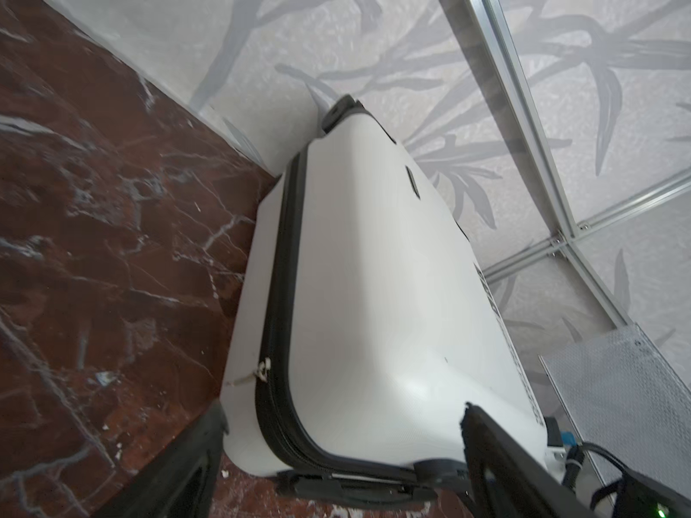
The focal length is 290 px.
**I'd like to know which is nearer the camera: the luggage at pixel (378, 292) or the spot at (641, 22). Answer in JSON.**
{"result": "luggage at pixel (378, 292)"}

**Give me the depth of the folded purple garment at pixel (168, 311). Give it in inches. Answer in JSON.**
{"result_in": null}

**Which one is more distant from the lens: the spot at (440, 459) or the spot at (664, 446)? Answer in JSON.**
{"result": "spot at (664, 446)"}

